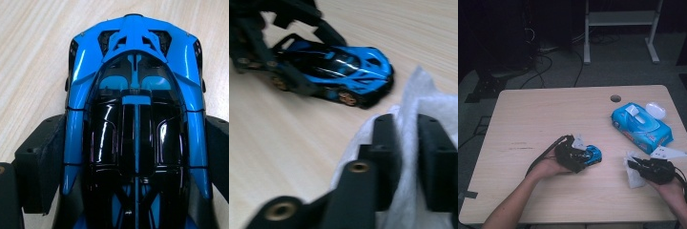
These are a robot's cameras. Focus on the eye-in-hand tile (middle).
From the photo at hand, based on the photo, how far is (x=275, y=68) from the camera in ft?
0.70

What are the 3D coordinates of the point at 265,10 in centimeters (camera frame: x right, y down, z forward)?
(-7.6, -10.2, 23.4)

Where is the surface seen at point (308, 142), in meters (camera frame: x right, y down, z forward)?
(-0.030, 0.025, 0.204)

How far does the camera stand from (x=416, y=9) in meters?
0.34

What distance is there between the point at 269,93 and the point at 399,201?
23.2 cm

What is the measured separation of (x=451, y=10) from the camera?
0.31m

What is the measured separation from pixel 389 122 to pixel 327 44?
0.641 ft

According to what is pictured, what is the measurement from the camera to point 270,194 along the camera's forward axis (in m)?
0.18

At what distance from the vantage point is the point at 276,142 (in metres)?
0.21

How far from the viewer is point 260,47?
0.21 m

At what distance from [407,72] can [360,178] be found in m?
0.20

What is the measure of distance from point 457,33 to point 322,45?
0.17m

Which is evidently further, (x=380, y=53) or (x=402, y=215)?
(x=380, y=53)

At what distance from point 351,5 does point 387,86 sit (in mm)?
255

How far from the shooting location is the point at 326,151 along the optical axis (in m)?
0.19

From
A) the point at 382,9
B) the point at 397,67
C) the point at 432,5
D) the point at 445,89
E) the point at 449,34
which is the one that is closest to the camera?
the point at 445,89

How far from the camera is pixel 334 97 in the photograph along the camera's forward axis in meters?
0.23

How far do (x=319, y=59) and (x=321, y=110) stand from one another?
55mm

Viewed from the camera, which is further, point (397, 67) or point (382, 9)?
point (382, 9)

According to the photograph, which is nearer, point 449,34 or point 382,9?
point 449,34

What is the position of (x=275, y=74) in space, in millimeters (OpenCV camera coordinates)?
(-63, -37, 223)

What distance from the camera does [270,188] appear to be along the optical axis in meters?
0.18

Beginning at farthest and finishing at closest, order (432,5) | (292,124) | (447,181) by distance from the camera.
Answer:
(432,5) → (292,124) → (447,181)
